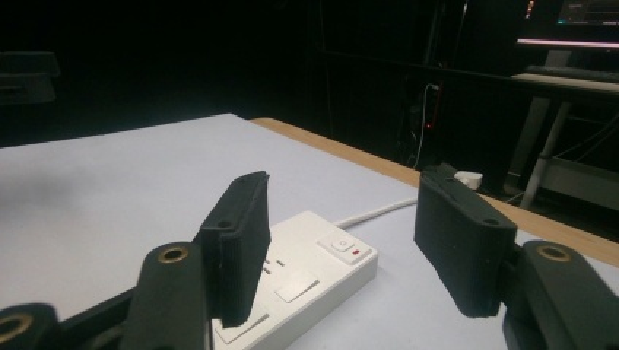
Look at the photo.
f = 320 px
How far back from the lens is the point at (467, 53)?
196.5 cm, roughly.
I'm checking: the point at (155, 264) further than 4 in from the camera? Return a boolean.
False
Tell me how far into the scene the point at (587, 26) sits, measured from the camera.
Its depth is about 124.1 cm.
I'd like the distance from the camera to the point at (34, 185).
That's 36.9 cm.
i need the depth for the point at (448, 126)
I'd say 209.1 cm.
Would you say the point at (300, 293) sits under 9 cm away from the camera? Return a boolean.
False
